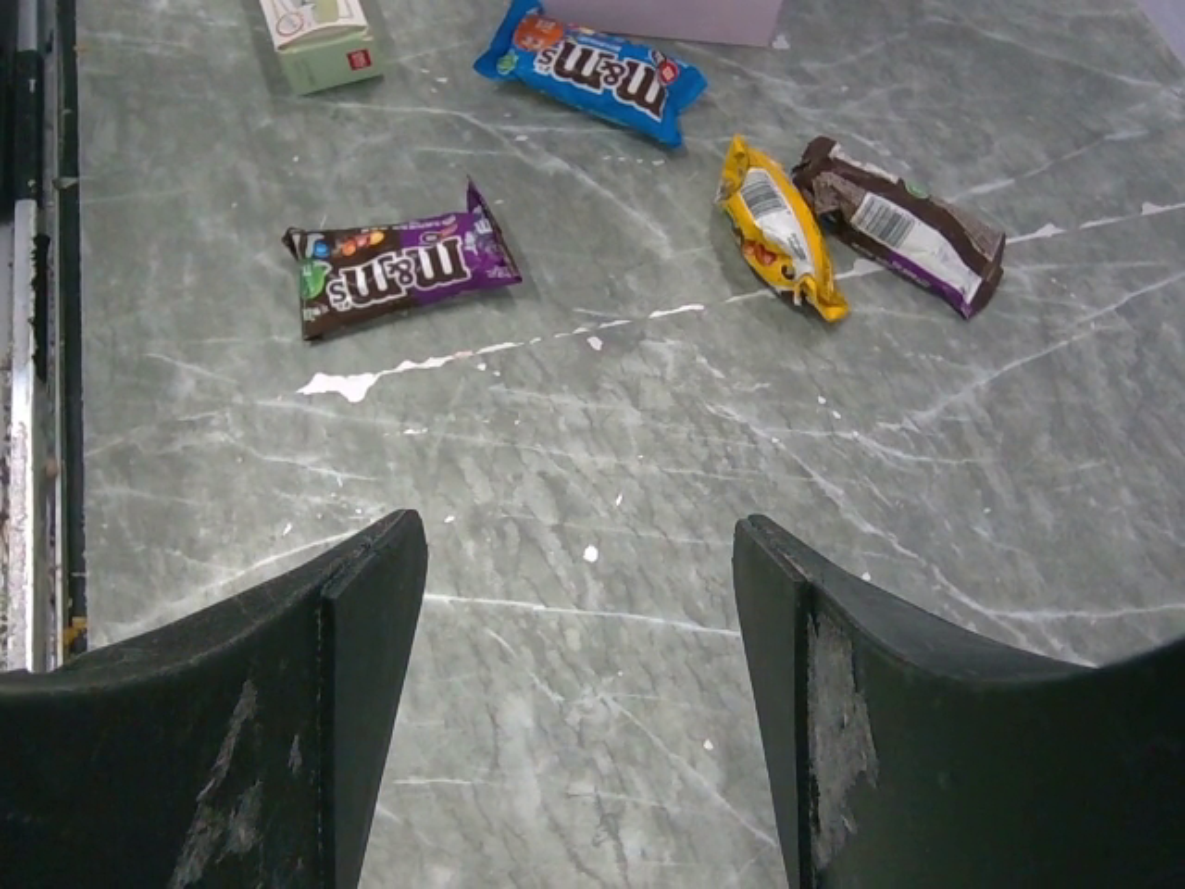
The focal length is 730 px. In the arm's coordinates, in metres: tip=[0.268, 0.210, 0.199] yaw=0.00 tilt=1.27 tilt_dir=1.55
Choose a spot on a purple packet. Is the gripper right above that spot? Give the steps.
Purple packet: at (373, 273)
Where the gripper would land: (574, 639)
Offset right in the image: about -0.105 m
Offset up in the image: about 0.175 m
Image right, in the arm's axes = (cos(yaw), sin(yaw)) = (cos(0.00), sin(0.00)) = (1.000, 0.000)
Image up, in the arm's axes = (-sin(yaw), cos(yaw)) = (0.000, 1.000)
Move = offset right * image right + offset up * image up = -0.105 * (1.000, 0.000) + 0.175 * (0.000, 1.000) = (-0.105, 0.175) m
Goal = tip + move = (0.268, 0.210) + (-0.105, 0.175) = (0.163, 0.385) m
Distance to move = sqrt((-0.105)^2 + 0.175^2) = 0.204 m
Lined up (within 0.02 m)? 0.204 >= 0.02, so no
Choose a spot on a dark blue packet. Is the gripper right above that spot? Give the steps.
Dark blue packet: at (623, 82)
Where the gripper would land: (574, 639)
Offset right in the image: about 0.021 m
Offset up in the image: about 0.309 m
Image right, in the arm's axes = (cos(yaw), sin(yaw)) = (cos(0.00), sin(0.00)) = (1.000, 0.000)
Image up, in the arm's axes = (-sin(yaw), cos(yaw)) = (0.000, 1.000)
Move = offset right * image right + offset up * image up = 0.021 * (1.000, 0.000) + 0.309 * (0.000, 1.000) = (0.021, 0.309) m
Goal = tip + move = (0.268, 0.210) + (0.021, 0.309) = (0.289, 0.519) m
Distance to move = sqrt(0.021^2 + 0.309^2) = 0.310 m
Lined up (within 0.02 m)? 0.310 >= 0.02, so no
